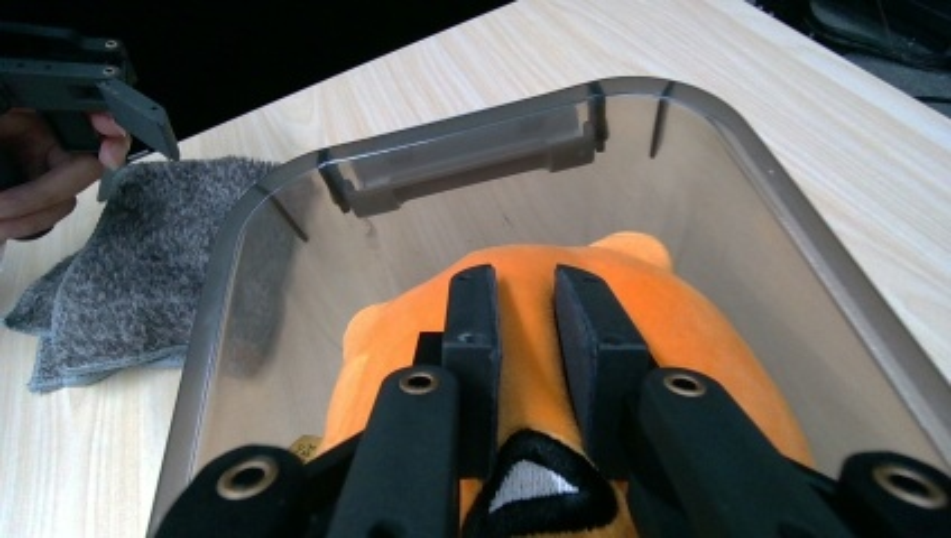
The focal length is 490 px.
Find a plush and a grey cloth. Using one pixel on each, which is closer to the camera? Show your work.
Plush: pixel (694, 341), depth ~ 9.2 cm
Grey cloth: pixel (106, 310), depth ~ 26.5 cm
Depths: 9.2 < 26.5
Closer to the camera: plush
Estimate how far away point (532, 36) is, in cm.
40.6
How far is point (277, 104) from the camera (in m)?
0.415
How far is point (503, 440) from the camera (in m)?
0.078
